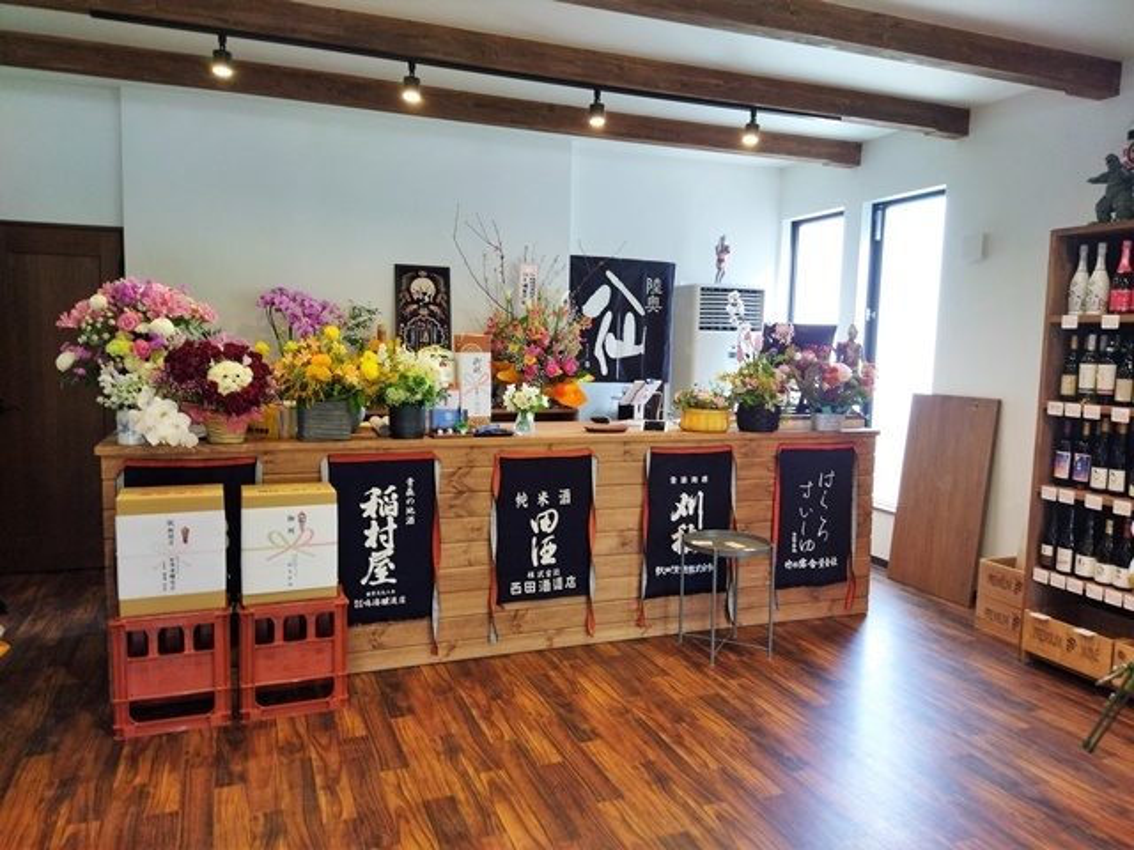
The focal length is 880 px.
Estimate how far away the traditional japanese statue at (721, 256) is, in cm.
681.7
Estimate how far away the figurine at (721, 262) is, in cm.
681.7
